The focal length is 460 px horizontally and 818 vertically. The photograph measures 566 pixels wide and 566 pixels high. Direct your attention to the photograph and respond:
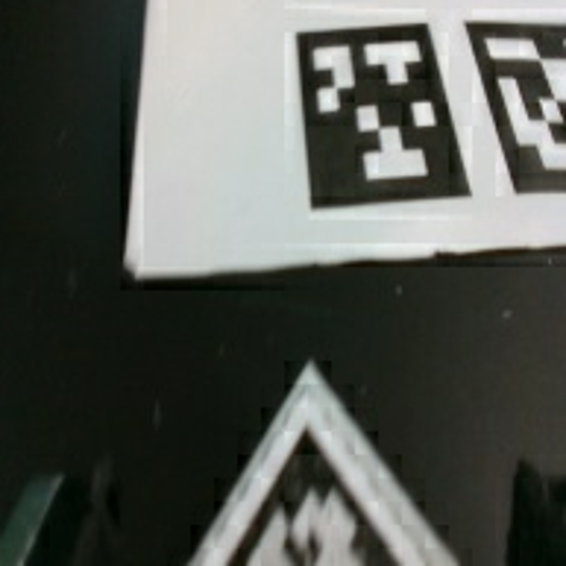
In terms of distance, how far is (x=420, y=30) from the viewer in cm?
16.5

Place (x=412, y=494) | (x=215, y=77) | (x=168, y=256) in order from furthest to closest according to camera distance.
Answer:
(x=215, y=77)
(x=168, y=256)
(x=412, y=494)

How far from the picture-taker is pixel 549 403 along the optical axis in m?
0.116

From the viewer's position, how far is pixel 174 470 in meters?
0.107

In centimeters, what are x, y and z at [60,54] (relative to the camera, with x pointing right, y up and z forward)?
(-7.5, 4.3, 15.7)

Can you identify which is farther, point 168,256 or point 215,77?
point 215,77

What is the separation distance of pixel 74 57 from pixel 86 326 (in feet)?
0.211

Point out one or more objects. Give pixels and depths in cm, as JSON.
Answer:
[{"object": "marker board", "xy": [215, 121], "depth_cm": 14.7}]

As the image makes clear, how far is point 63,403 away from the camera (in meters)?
0.112

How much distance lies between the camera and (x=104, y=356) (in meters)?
0.117

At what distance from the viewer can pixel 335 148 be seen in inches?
5.66

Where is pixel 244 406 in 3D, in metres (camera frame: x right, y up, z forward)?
(-0.009, -0.017, 0.113)

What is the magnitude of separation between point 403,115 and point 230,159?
5.6cm

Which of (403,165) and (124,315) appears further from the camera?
(403,165)

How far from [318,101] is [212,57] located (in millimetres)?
38

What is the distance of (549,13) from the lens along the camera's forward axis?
17.1 centimetres

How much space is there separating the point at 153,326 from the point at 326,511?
6.2 centimetres

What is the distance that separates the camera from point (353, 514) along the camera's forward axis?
7.4 centimetres
